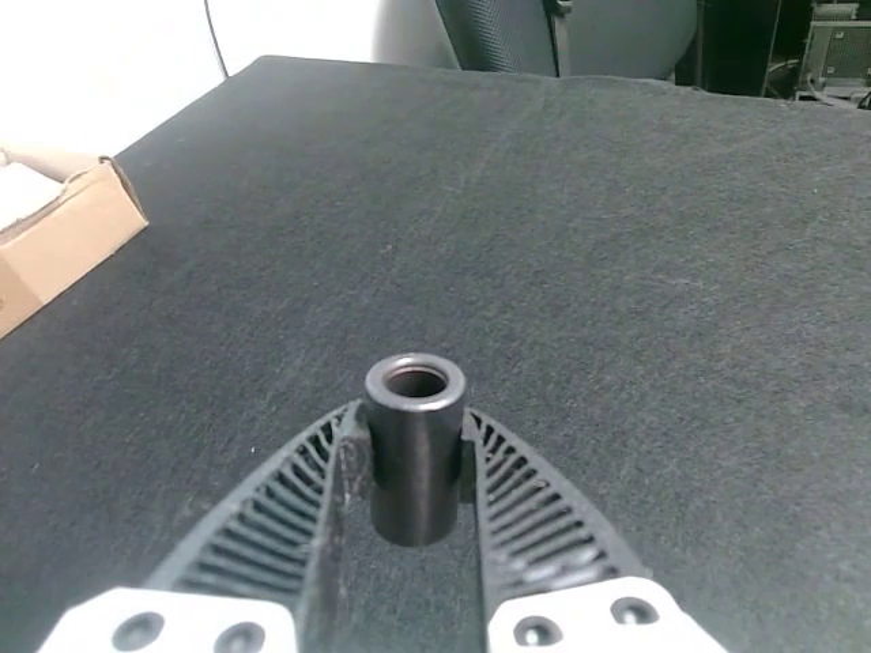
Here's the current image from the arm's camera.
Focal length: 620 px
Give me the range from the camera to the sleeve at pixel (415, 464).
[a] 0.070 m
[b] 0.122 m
[b]
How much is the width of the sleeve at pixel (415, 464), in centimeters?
1.7 cm.
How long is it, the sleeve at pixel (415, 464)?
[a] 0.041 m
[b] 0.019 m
[a]
